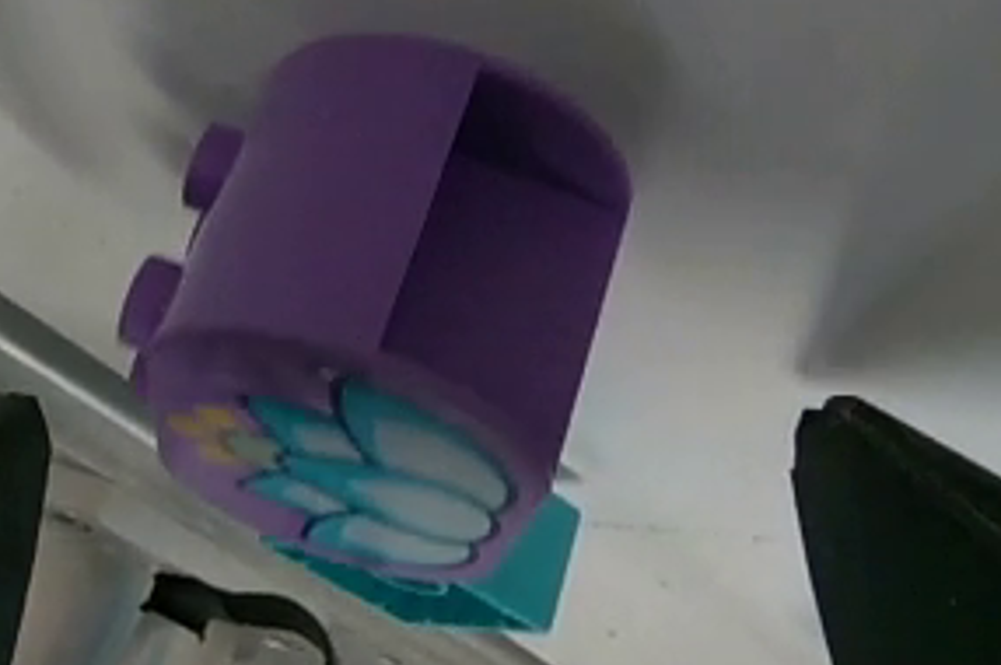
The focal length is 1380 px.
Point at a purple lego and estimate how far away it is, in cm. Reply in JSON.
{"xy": [358, 365], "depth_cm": 11.1}
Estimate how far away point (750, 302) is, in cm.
14.4
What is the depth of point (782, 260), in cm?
13.5
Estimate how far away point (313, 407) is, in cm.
12.1
